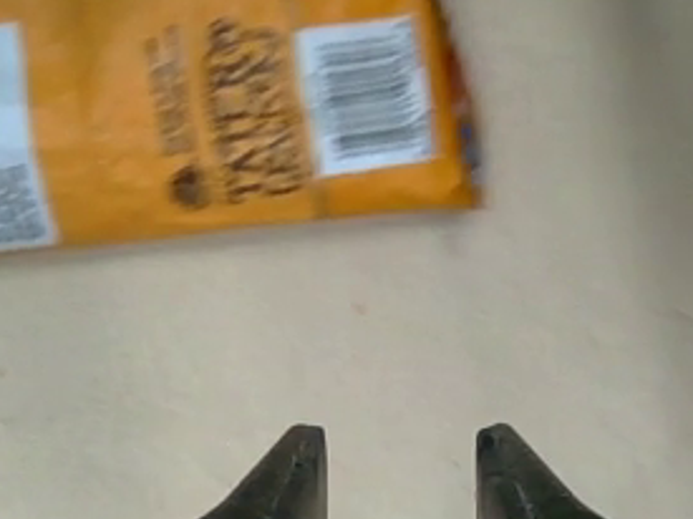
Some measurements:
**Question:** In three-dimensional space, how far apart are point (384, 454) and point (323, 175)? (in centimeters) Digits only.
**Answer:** 8.5

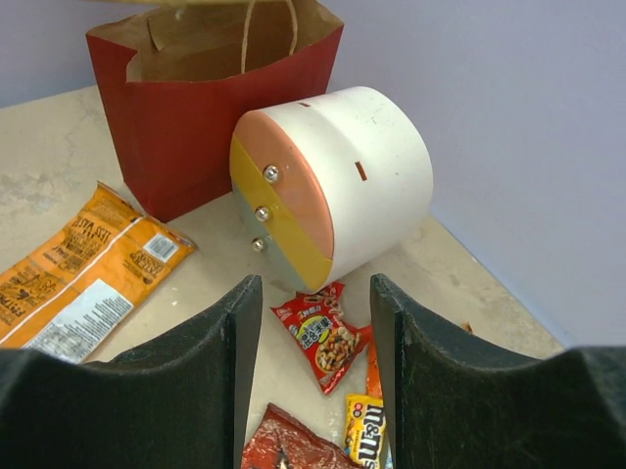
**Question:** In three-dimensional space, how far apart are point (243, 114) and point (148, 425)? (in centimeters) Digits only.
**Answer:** 47.5

